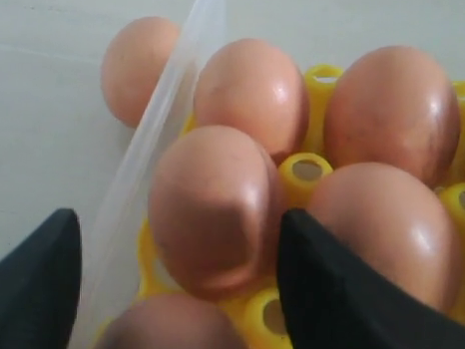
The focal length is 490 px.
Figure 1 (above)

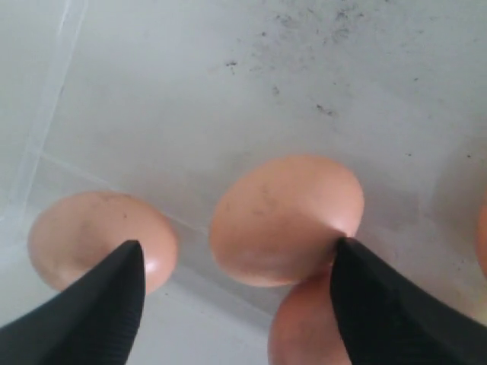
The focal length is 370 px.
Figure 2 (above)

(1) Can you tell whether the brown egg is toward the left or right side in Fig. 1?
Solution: right
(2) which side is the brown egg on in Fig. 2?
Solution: left
